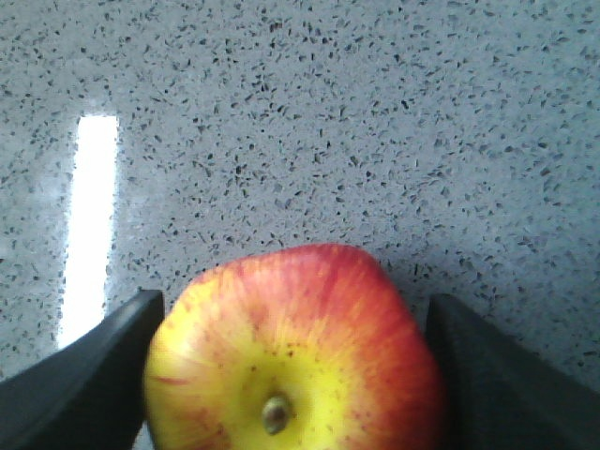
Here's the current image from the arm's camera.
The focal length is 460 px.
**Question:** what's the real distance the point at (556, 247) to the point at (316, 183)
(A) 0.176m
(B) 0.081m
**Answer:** B

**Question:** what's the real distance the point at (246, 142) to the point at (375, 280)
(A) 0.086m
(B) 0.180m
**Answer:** A

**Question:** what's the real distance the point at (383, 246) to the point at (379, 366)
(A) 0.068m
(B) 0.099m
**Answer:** A

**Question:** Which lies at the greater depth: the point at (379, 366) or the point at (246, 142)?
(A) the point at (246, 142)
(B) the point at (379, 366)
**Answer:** A

